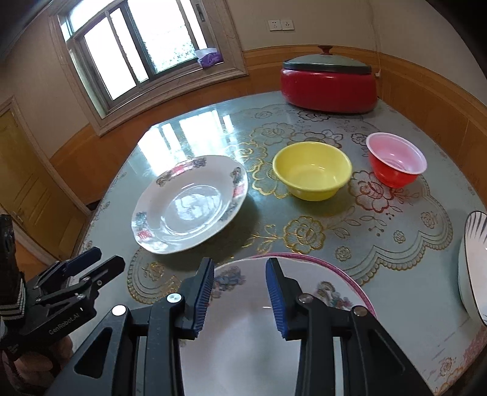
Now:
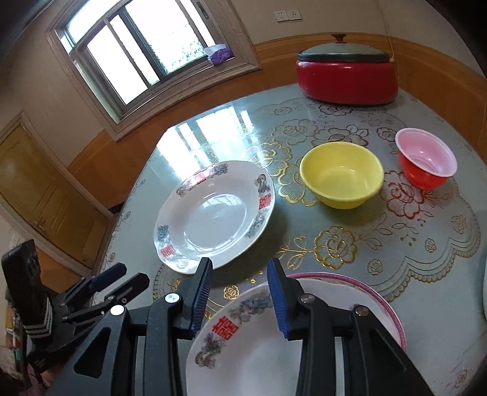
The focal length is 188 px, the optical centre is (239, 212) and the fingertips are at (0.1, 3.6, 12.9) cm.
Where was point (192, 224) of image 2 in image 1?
[169, 211]
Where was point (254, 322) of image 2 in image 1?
[225, 298]
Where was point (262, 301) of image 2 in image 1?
[233, 277]
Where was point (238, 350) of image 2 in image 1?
[210, 327]
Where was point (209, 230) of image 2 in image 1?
[184, 216]
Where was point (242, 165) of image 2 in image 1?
[220, 160]
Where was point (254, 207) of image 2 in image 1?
[228, 196]
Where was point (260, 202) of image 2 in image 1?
[234, 191]
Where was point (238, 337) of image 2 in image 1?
[210, 314]
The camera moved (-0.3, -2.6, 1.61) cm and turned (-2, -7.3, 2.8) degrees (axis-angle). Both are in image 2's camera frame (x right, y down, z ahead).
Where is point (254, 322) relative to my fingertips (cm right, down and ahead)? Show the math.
In image 1: (225, 298)
Lens distortion: too large to triangulate
Depth by eye ~ 15.9 cm
Right of the camera ~ 1.5 cm
Down from the camera ~ 10.5 cm
From the fingertips = (right, down, depth) - fingertips = (1.5, 10.5, 15.9) - (0.1, 3.6, 12.9) = (1.4, 6.9, 3.0) cm
Between the fingers? no
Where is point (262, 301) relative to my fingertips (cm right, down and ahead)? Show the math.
In image 1: (233, 277)
Lens distortion: too large to triangulate
Depth by eye ~ 16.2 cm
Right of the camera ~ 2.2 cm
Down from the camera ~ 8.3 cm
From the fingertips = (right, down, depth) - fingertips = (2.2, 8.3, 16.2) - (0.1, 3.6, 12.9) = (2.1, 4.7, 3.3) cm
Between the fingers? no
